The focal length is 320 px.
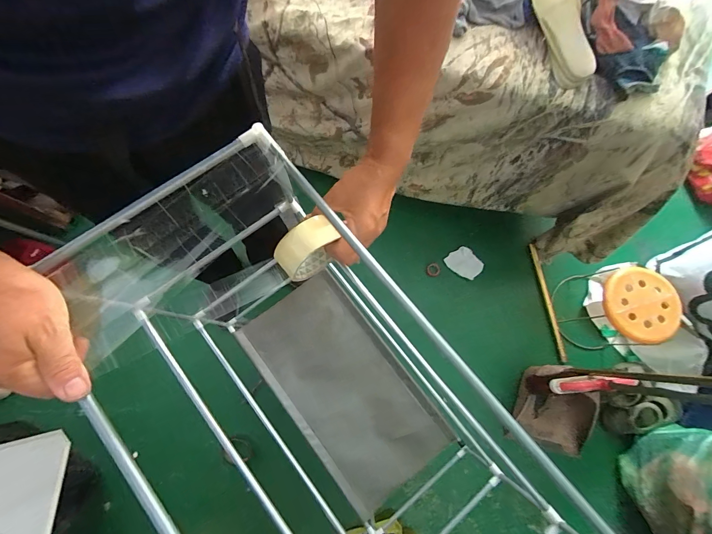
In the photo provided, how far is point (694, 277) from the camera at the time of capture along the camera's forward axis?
1.080 metres

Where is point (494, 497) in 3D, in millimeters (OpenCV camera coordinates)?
(472, 789, 1105)

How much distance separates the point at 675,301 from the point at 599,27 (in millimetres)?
867

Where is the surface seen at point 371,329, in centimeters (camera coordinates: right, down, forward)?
(3.9, 15.7, 81.2)

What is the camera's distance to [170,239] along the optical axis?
1.038 feet

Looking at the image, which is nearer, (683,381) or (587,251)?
(683,381)

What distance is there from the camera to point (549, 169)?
82.5 centimetres

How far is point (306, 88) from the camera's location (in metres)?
0.824

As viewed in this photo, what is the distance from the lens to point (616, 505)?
1.102 metres

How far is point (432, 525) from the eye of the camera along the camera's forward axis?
1.031 metres

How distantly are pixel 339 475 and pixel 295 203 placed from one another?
0.612 metres

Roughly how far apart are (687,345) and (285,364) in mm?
1371

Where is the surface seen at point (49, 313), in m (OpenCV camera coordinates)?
(-0.250, 0.038, 0.264)

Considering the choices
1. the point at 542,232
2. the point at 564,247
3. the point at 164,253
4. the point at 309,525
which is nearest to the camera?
the point at 164,253

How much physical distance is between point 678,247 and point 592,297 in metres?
0.304

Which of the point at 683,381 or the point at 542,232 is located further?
the point at 542,232

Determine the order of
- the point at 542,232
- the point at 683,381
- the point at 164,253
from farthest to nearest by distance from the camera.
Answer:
the point at 542,232, the point at 683,381, the point at 164,253

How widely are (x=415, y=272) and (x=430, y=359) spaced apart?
415mm

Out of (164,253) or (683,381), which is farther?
(683,381)

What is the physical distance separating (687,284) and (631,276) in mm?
212

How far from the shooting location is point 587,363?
1202mm

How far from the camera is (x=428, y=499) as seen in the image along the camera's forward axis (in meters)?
1.077

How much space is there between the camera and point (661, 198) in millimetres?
797
